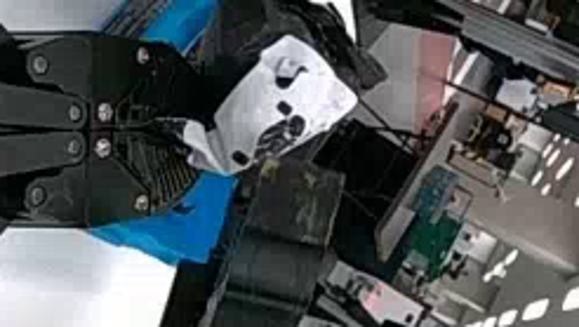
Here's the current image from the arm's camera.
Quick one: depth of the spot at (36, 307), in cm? It's roughly 49.0 cm from the lens.
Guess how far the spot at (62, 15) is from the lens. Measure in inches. Its depth is about 14.4 in.
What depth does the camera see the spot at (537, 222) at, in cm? It's 647.3 cm away.
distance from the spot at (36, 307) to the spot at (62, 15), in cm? About 26.6 cm, straight-line.
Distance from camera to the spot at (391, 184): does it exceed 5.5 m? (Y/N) N
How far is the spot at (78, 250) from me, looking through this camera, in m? About 0.513 m.
